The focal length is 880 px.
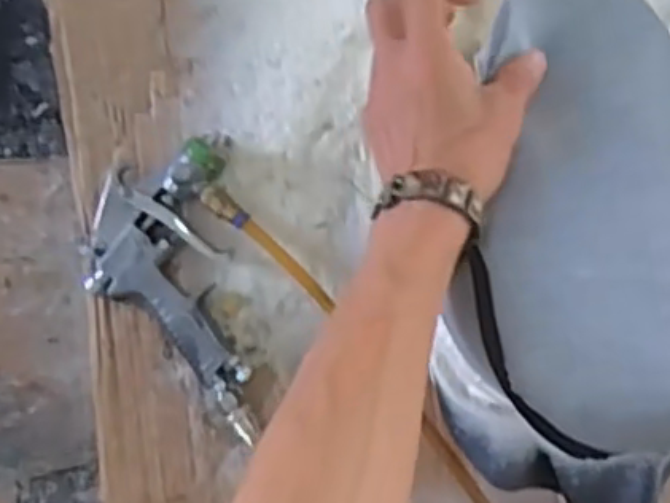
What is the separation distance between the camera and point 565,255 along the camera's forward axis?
460mm

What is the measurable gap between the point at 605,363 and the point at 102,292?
0.349m

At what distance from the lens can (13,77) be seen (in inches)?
25.83

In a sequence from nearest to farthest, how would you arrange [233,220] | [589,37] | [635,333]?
[635,333]
[589,37]
[233,220]

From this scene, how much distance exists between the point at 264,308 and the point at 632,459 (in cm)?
26.4

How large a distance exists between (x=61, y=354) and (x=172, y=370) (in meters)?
0.084

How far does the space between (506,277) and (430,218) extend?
5.0cm

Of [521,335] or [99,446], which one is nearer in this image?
[521,335]

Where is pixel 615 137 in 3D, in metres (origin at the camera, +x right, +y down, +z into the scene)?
(0.159, -0.065, 0.495)

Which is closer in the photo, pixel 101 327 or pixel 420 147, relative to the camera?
pixel 420 147

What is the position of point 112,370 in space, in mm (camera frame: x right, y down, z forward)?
(-156, 83, 626)

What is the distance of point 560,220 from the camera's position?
0.471 metres

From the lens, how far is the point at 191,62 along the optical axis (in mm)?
654

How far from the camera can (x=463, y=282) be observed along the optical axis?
1.546 feet

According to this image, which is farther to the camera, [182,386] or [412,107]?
[182,386]

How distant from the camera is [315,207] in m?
0.634

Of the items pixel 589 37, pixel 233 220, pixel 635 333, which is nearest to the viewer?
pixel 635 333

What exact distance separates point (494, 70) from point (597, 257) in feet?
0.422

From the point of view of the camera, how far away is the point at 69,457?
2.071 feet

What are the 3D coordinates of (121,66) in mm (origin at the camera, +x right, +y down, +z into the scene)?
(-157, -137, 657)

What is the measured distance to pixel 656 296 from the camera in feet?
1.463

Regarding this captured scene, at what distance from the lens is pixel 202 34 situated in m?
0.657

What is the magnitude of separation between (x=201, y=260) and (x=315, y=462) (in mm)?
294
